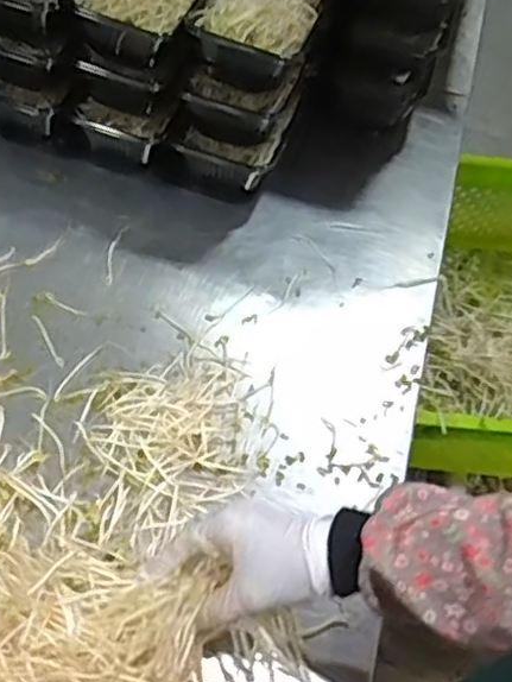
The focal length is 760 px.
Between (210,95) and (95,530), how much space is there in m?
0.46

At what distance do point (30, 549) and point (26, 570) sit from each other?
1.22 inches

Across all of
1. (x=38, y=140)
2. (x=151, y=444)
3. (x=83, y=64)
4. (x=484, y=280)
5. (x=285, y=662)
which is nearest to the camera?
(x=285, y=662)

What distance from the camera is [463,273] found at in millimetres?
1162

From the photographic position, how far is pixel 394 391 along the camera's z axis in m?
0.76

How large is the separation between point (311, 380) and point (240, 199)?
0.814 feet

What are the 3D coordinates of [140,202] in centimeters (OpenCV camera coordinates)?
(-13.4, -15.9, 85.2)

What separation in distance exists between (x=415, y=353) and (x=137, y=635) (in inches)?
15.59

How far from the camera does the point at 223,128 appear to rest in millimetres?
827

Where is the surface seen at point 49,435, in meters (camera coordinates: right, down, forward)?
(-0.190, 0.086, 0.677)

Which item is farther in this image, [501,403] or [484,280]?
[484,280]

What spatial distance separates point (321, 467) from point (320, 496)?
27 mm

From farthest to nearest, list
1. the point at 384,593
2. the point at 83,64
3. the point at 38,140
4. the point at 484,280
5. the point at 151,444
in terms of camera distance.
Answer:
the point at 484,280 → the point at 38,140 → the point at 83,64 → the point at 151,444 → the point at 384,593

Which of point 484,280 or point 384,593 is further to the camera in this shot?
point 484,280

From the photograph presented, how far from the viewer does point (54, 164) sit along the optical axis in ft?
2.82

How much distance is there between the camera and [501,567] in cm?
46.7

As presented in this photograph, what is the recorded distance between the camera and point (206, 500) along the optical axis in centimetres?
66.0

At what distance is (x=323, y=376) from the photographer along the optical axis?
753 millimetres

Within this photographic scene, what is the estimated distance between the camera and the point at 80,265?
0.79 m

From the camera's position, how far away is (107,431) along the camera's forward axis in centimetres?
68.0

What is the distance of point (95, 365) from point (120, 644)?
0.27 meters

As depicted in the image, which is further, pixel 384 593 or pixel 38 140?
pixel 38 140

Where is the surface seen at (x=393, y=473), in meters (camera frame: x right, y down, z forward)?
(0.121, 0.119, 0.706)
